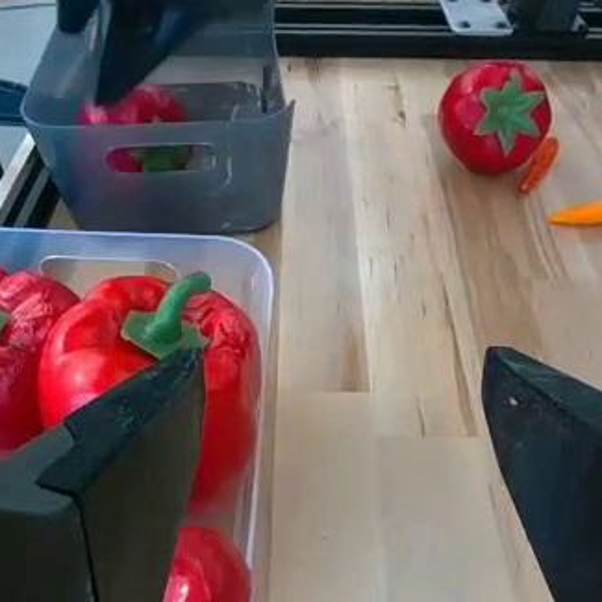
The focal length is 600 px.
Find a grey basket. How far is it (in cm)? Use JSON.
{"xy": [215, 197], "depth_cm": 32.3}
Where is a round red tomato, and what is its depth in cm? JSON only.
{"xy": [497, 110], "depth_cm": 35.3}
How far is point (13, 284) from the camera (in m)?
0.22
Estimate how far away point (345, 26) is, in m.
0.51
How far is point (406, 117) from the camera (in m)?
0.45
